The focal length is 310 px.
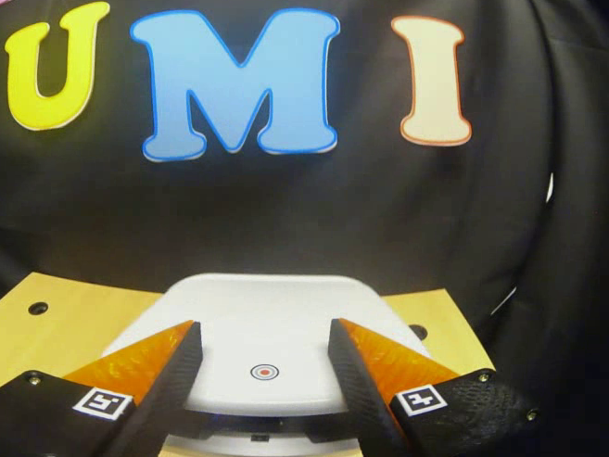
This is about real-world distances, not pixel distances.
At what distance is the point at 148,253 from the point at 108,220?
0.113 m

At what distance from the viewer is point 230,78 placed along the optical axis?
0.396 m

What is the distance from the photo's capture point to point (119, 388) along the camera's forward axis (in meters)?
0.074

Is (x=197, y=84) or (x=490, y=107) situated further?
(x=490, y=107)

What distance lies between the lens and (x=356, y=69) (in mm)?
438

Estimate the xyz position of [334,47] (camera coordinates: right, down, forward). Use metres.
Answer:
(0.060, -0.337, 0.409)

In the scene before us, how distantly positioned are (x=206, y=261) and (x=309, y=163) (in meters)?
0.296

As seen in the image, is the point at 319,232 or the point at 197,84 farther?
the point at 319,232

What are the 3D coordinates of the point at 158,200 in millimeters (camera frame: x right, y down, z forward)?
(-262, -54, 490)

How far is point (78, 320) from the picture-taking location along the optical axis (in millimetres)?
468

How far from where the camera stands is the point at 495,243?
653 mm

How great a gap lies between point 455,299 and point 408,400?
784 mm

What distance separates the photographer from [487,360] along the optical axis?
47.5 cm

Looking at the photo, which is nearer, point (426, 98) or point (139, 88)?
point (139, 88)

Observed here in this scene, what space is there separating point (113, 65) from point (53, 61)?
0.516 ft

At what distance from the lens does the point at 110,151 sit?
429 mm

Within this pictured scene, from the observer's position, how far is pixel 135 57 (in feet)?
1.163

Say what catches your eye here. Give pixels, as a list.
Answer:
- lid [264, 305]
